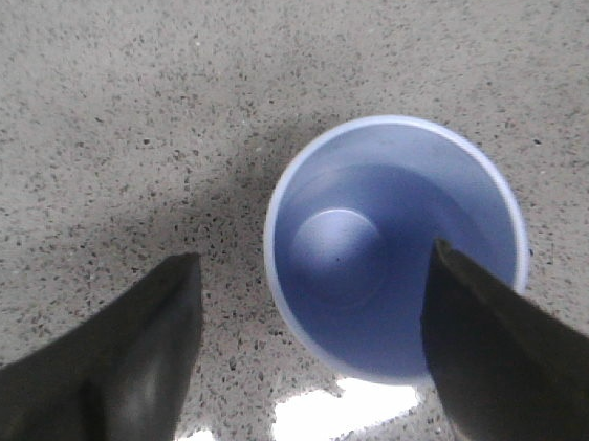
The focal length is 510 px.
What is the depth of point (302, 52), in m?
0.276
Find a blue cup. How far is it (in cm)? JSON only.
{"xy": [383, 184], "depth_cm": 22.1}
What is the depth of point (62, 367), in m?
0.070
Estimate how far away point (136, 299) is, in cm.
9.0
